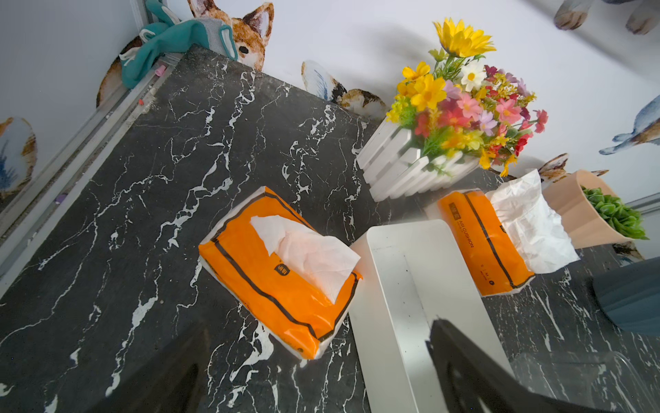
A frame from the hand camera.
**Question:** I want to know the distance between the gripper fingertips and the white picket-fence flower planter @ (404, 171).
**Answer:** 279mm

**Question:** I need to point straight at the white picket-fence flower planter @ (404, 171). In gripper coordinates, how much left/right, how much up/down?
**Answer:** right: 117mm, down: 26mm

